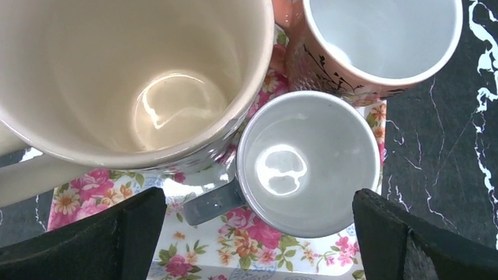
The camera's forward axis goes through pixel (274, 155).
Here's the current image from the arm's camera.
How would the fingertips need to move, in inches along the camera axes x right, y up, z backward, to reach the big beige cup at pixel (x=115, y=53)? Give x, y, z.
(-2.7, 2.6, -0.5)
